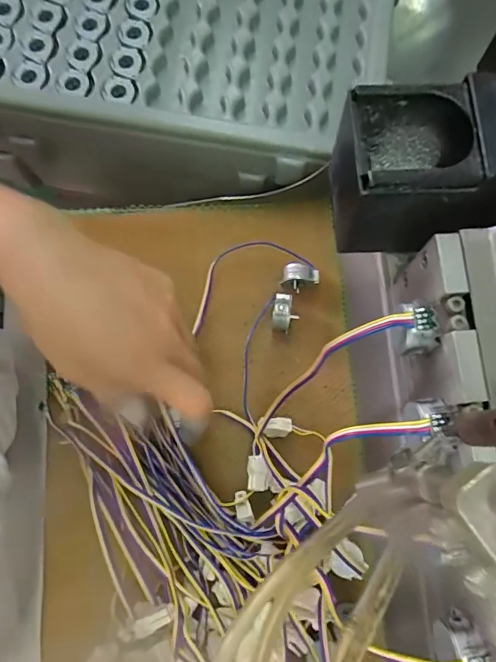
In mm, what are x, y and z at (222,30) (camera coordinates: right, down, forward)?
(-21, -270, 409)

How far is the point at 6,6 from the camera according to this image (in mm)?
396

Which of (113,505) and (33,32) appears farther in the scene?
(33,32)

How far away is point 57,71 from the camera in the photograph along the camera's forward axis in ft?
1.269

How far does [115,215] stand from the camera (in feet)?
1.238

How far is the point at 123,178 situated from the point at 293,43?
19.5cm

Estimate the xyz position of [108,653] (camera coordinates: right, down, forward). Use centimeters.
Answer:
(-9.2, 21.5, 28.0)

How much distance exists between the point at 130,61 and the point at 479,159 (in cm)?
31.2

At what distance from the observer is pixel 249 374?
1.120ft

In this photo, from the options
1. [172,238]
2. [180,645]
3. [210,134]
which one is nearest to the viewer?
[180,645]

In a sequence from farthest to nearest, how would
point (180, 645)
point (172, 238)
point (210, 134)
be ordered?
point (172, 238) → point (210, 134) → point (180, 645)

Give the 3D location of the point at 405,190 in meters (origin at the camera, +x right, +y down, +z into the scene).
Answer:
(0.069, -0.060, 0.185)

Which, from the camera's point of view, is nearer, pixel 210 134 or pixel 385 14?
pixel 210 134

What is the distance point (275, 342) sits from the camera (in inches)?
13.61

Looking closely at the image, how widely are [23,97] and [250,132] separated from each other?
0.179m

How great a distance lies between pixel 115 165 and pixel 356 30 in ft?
0.823

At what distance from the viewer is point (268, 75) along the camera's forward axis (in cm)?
39.2

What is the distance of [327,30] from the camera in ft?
1.305

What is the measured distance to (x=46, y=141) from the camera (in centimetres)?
38.3

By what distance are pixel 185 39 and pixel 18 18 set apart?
0.460 ft

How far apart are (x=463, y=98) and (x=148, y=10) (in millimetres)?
330

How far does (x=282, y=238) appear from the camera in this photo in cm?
37.7
